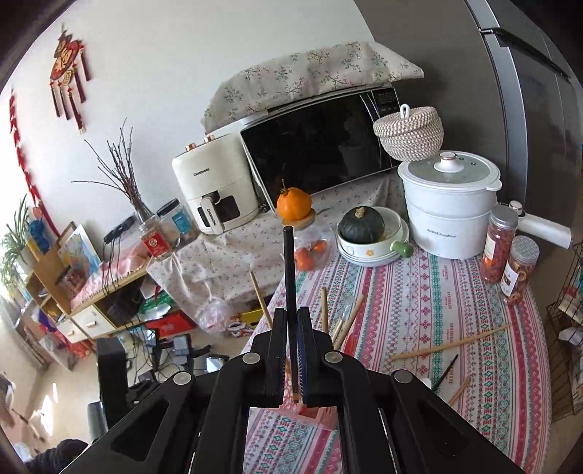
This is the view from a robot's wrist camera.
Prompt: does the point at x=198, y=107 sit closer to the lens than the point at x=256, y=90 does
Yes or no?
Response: No.

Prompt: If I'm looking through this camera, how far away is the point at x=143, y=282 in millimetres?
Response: 898

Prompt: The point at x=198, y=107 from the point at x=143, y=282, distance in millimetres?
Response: 811

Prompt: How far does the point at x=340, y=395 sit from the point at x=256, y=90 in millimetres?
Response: 578

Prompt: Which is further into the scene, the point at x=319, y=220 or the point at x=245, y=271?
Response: point at x=245, y=271

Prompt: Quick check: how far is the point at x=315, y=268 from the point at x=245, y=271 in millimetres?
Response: 295

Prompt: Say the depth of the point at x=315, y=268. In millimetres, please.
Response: 555

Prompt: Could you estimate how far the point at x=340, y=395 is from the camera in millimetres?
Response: 61

